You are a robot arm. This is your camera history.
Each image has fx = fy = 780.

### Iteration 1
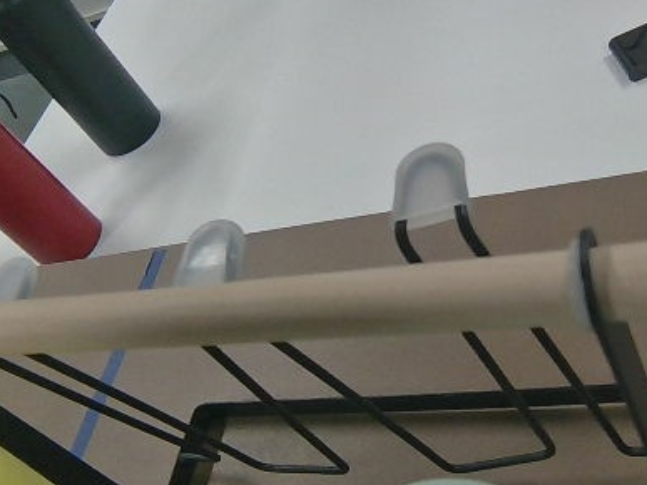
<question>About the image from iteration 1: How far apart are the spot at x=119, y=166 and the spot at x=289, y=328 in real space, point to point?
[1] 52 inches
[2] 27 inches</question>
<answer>2</answer>

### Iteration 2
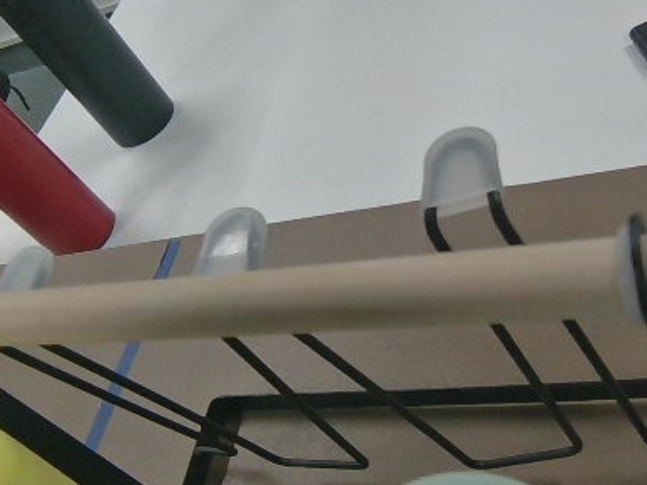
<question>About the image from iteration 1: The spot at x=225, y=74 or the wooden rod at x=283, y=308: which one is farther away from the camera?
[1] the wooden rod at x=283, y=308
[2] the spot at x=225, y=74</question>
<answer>2</answer>
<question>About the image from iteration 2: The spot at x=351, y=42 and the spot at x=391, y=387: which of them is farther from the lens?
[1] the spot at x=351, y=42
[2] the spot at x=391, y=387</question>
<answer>1</answer>
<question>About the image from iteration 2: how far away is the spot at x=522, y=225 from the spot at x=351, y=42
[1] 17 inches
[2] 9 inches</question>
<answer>1</answer>
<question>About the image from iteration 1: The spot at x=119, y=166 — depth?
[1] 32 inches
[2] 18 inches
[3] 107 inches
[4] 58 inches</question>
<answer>1</answer>
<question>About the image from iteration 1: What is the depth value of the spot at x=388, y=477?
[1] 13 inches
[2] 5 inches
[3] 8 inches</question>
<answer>1</answer>
